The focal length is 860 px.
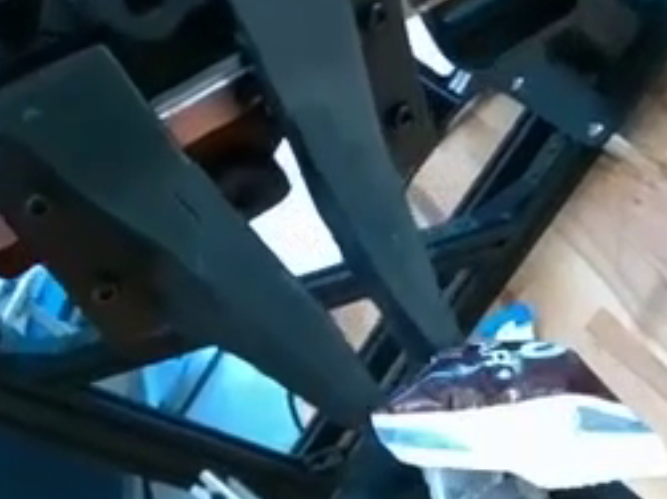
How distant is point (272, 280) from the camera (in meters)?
0.133

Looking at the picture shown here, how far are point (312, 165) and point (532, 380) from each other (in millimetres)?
64

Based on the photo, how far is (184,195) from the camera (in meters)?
0.142

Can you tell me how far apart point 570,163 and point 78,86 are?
1.414ft

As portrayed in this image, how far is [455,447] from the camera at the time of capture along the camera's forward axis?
8.3cm

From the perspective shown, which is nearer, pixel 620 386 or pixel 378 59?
pixel 378 59

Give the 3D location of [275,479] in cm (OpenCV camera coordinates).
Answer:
(-3.8, 15.6, 58.1)

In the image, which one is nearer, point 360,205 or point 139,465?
point 360,205

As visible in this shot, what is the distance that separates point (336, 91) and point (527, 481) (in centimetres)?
8.6

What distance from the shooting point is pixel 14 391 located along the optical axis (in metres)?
0.501

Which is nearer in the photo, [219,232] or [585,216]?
[219,232]

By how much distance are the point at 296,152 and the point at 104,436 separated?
1.391 ft

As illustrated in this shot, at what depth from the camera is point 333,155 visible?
0.463 feet

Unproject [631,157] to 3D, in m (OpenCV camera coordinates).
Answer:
(0.179, -0.055, 0.509)

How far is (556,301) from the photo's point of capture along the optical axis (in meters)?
0.509

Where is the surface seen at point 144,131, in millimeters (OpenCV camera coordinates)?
(-31, -19, 147)

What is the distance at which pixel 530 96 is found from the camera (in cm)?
57.5

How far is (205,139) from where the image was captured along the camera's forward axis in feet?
0.579

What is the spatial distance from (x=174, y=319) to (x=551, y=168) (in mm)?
410

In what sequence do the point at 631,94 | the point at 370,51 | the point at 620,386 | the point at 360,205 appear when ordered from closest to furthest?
the point at 360,205 < the point at 370,51 < the point at 620,386 < the point at 631,94

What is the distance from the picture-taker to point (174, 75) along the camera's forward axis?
0.564 feet

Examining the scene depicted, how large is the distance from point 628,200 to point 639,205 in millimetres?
12

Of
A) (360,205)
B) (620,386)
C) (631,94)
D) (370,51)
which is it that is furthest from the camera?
(631,94)
